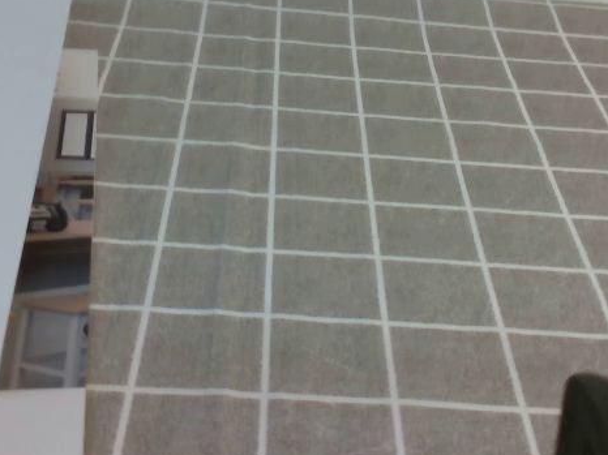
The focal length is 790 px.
Prompt: At what distance from the camera does the spot at pixel column 324, row 111 appear?
Response: 0.437 m.

Prompt: Please report the distance between the lens and the printed sheet at column 59, row 269.
Response: 0.319 m.

Prompt: Tell me the distance from the viewpoint to the spot at pixel column 140, row 411.
Response: 0.279 m.

Prompt: Measure the spot at pixel column 335, row 21 to the printed sheet at column 59, row 269, straight line.
Response: 0.278 m.

Prompt: How far from the spot at pixel column 140, row 411 is the spot at pixel column 527, row 50?
Response: 0.359 m.

Prompt: Straight-line distance, the spot at pixel column 260, row 421 to the spot at pixel column 324, row 111?
Response: 0.207 m.

Prompt: The spot at pixel column 527, row 50 further away than the spot at pixel column 260, row 421? (Y/N)
Response: Y.

